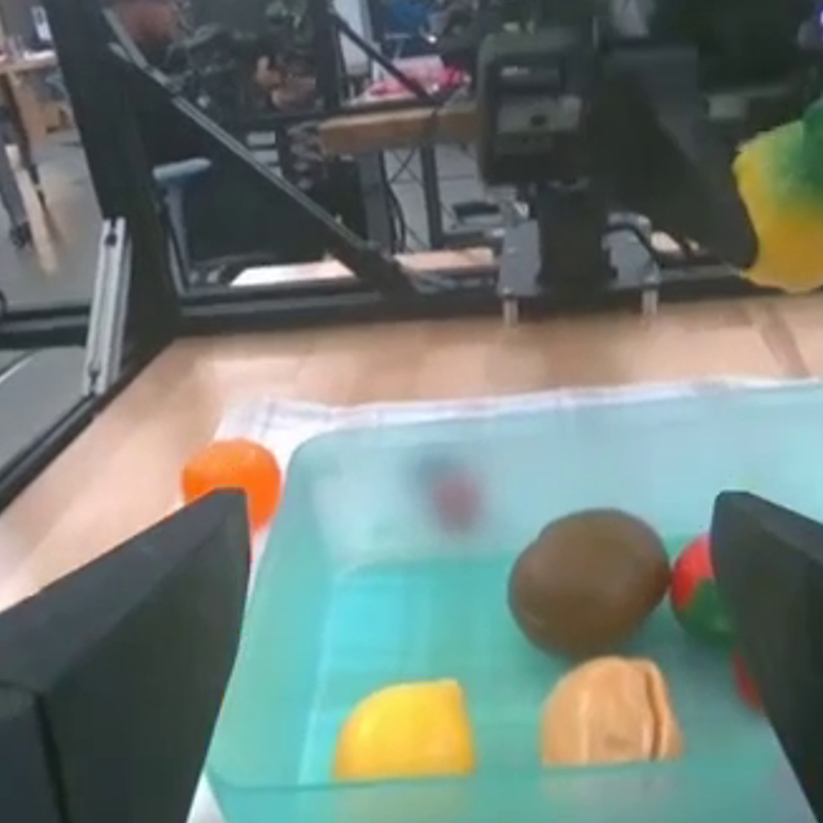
What advance is still needed to bring the fingertips level with the orange at pixel (233, 465)?
a) 694 mm
b) 284 mm
c) 444 mm
b) 284 mm
How far left/right must the TCP travel to sit in line with the orange at pixel (233, 465)?
a) right 103 mm
b) left 103 mm
b) left 103 mm
